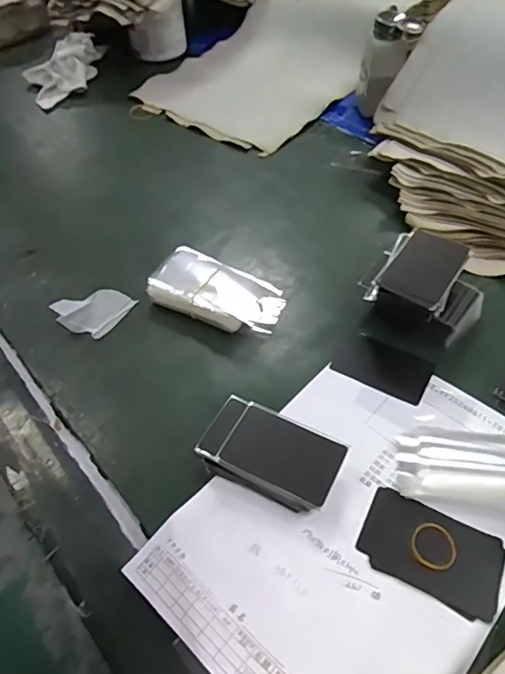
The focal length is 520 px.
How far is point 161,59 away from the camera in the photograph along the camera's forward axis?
0.898 m

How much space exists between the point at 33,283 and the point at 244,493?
0.339 meters

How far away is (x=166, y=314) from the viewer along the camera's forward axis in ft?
1.723

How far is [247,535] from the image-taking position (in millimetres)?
383

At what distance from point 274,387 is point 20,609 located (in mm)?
925

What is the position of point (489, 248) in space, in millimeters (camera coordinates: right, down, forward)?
(249, -92, 549)

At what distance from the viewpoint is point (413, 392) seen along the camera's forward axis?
46.2cm

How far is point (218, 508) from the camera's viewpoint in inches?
15.69

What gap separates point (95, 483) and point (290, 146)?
52.5 centimetres

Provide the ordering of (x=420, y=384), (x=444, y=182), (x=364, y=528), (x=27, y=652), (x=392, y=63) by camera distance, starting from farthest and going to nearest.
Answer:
(x=27, y=652)
(x=392, y=63)
(x=444, y=182)
(x=420, y=384)
(x=364, y=528)

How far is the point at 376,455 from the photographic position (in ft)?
1.377

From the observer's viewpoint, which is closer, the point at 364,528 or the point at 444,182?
the point at 364,528

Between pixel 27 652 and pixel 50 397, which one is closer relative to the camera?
pixel 50 397

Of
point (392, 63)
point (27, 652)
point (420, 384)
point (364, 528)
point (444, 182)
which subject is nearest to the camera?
point (364, 528)

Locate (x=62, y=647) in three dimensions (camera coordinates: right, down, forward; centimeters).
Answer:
(-37.6, 61.3, 102.3)

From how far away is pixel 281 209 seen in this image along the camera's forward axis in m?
0.625

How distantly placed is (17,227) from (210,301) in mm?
319

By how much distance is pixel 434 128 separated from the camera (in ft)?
2.135

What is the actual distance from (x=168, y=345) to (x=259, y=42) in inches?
27.51

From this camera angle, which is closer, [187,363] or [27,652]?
[187,363]

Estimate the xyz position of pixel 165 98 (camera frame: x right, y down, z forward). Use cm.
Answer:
(-14.4, -39.5, 86.8)

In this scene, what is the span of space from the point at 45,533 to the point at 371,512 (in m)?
0.252

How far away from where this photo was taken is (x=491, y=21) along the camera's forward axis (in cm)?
63.5
